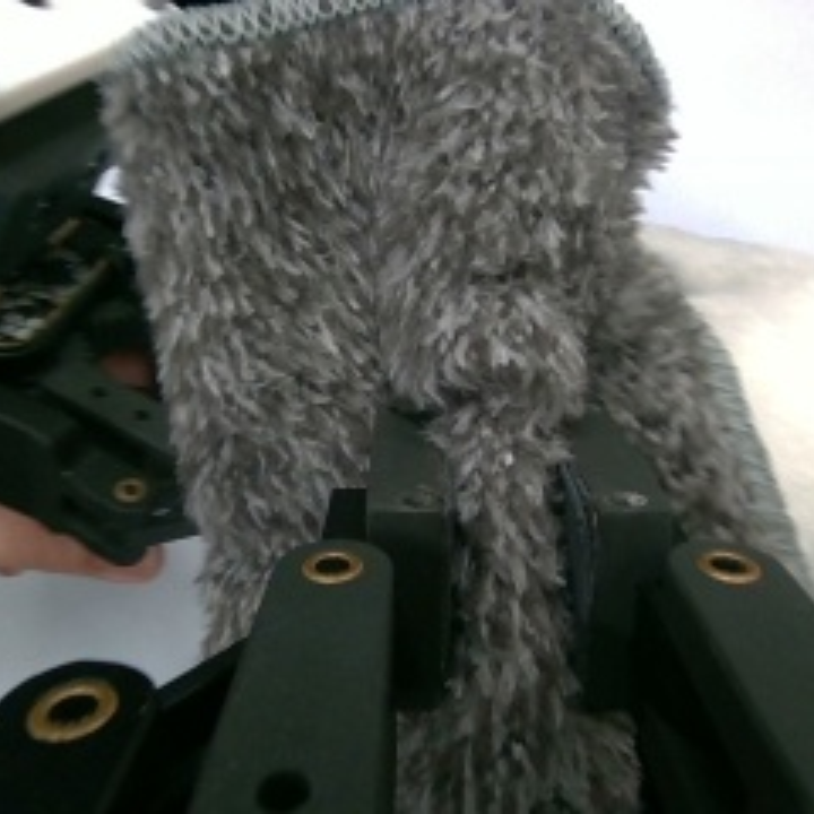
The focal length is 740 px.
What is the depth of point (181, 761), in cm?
6.1
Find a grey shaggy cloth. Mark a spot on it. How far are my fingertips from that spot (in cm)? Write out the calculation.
Where the fingertips would meet: pixel (484, 449), depth ≈ 11.2 cm
Grey shaggy cloth: pixel (388, 154), depth ≈ 9.6 cm
Forward = object depth - fingertip depth = 9.6 - 11.2 = -1.6 cm
Right of the fingertips ≈ -1.4 cm
Down from the fingertips ≈ -3.9 cm
Total distance = √(forward² + right² + down²) = √((-1.6)² + (-1.4)² + (-3.9)²) = 4.4 cm
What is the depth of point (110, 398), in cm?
14.8
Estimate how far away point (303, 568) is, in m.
0.071
